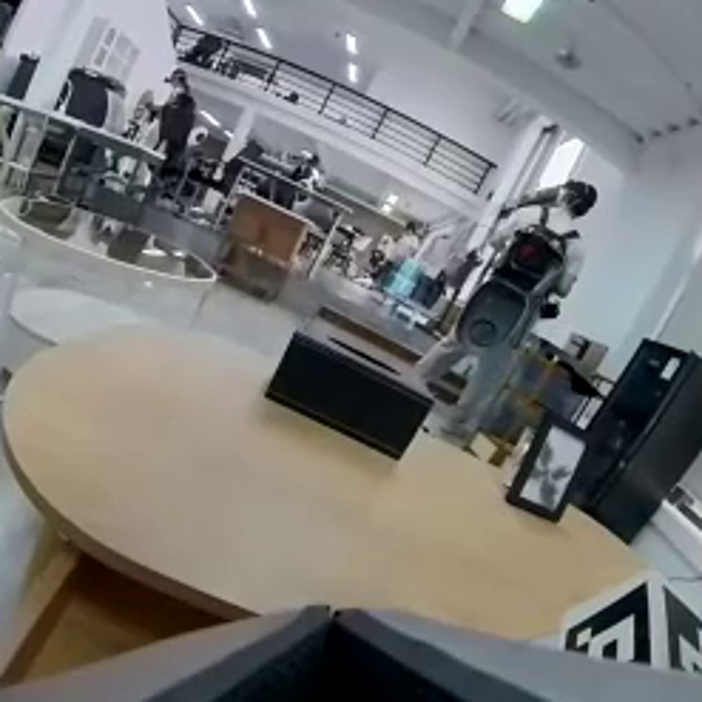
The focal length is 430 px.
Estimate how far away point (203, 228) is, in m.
3.755
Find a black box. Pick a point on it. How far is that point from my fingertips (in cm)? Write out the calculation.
Where the fingertips would meet: pixel (359, 595), depth: about 11.0 cm
Black box: pixel (353, 390), depth: about 55.6 cm
Forward = object depth - fingertip depth = 55.6 - 11.0 = 44.6 cm
Right of the fingertips: about 2.3 cm
Down from the fingertips: about -6.2 cm
Straight-line distance = sqrt(forward^2 + right^2 + down^2) = sqrt(44.6^2 + 2.3^2 + (-6.2)^2) = 45.1 cm
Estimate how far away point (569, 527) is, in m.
0.662
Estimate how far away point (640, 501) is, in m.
1.839
